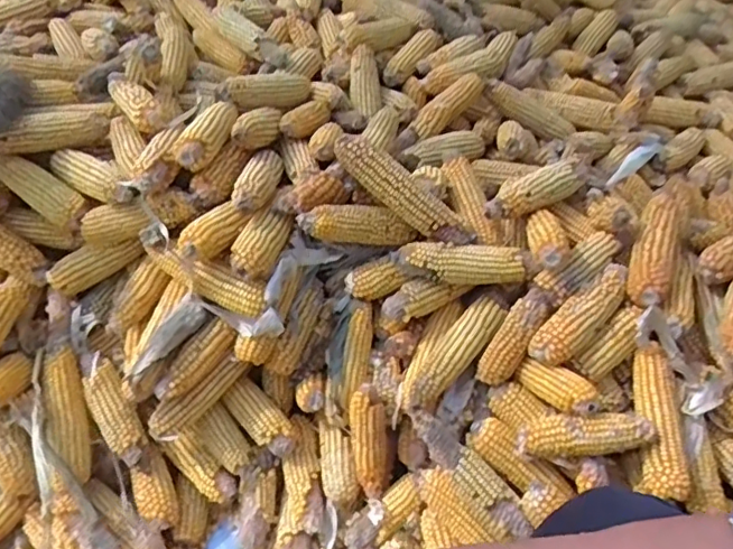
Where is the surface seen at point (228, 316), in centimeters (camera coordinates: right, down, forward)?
(-17.2, 5.2, 78.9)

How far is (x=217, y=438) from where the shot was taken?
2.789 ft

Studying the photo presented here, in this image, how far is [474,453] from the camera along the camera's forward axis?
0.752 meters

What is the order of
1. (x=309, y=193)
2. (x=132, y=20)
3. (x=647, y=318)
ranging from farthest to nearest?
(x=132, y=20), (x=309, y=193), (x=647, y=318)

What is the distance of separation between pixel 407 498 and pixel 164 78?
678 millimetres

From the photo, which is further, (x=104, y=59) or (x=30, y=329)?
(x=104, y=59)

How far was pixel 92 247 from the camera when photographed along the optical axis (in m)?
0.828

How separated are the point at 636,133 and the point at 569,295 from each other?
1.160 feet

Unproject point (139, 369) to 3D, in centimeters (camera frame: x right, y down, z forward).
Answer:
(-27.0, 11.3, 75.6)

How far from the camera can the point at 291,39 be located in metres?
1.078

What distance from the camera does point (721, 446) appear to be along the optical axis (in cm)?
73.7

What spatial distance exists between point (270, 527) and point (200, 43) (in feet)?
2.579

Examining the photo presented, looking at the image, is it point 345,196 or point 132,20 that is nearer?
point 345,196

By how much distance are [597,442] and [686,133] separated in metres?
0.612

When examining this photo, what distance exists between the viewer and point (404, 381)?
82.3 centimetres

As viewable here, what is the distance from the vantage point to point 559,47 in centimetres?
107.1

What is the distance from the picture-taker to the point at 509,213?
31.73 inches

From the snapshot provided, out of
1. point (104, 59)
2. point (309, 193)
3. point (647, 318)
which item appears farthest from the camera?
point (104, 59)

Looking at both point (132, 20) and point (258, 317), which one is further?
point (132, 20)

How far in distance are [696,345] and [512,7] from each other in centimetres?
59.8

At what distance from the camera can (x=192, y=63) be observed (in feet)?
3.275

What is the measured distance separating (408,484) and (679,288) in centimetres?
41.1

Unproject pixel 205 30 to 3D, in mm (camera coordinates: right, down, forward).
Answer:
(-277, -420, 1093)
